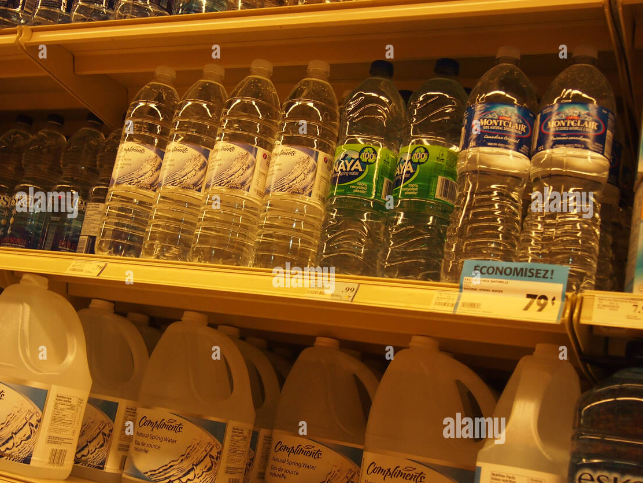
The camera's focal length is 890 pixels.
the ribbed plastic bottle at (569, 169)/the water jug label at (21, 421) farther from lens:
water jug label
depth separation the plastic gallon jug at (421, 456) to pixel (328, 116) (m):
0.241
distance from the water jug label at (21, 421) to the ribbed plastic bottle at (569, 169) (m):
0.800
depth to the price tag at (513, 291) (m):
0.973
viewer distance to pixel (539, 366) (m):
1.034
